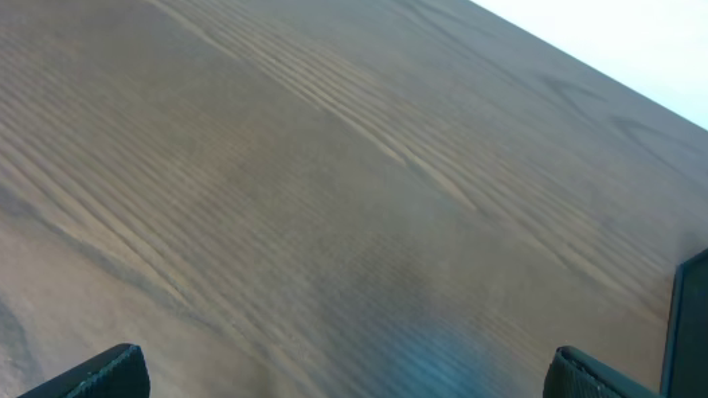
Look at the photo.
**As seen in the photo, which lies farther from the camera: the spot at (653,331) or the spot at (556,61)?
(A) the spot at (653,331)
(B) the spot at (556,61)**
B

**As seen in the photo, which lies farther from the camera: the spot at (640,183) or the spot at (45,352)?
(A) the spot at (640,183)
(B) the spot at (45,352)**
A

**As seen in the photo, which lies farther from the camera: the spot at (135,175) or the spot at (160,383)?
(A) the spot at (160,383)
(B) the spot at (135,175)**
B

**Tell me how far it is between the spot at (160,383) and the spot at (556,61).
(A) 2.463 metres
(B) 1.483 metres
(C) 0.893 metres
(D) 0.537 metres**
D

